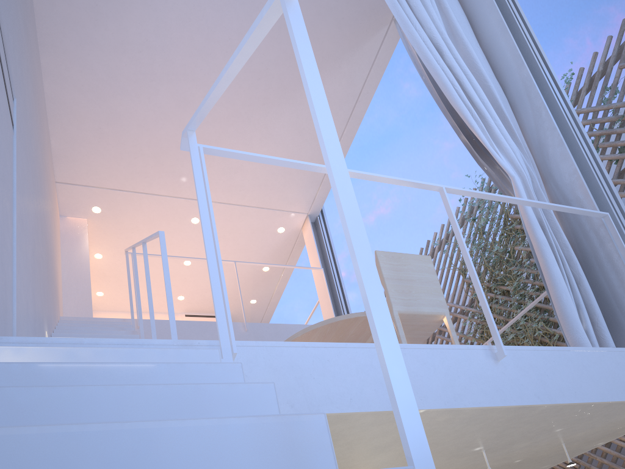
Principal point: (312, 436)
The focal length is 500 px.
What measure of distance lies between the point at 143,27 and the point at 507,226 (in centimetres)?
297

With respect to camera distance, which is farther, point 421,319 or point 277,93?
point 277,93

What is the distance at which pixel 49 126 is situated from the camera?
2.86 metres

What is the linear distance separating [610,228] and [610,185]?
0.27 meters

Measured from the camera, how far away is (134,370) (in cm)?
65

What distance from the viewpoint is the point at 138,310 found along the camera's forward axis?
2.42 m

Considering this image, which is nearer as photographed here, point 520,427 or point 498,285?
point 520,427

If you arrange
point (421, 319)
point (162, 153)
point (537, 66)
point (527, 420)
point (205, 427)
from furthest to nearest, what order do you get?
1. point (162, 153)
2. point (537, 66)
3. point (421, 319)
4. point (527, 420)
5. point (205, 427)

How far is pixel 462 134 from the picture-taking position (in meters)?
2.26

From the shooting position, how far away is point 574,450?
5.88 feet

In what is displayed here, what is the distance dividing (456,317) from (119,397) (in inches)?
186

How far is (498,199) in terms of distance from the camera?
1462 millimetres

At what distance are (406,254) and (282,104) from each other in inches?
84.9

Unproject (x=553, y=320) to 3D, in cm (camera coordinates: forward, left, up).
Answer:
(379, -182, 88)

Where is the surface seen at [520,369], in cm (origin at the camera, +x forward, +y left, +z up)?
(124, -51, 17)

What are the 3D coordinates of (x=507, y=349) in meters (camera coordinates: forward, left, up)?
(1.25, -0.49, 0.22)

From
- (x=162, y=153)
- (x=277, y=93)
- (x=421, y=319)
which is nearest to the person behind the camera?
(x=421, y=319)

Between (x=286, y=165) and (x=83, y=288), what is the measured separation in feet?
8.33

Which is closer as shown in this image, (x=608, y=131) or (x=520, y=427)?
(x=520, y=427)

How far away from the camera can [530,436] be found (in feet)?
4.86

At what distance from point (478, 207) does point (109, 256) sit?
3235 mm

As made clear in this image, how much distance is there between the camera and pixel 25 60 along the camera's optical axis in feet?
5.97

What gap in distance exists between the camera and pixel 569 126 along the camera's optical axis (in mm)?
1839
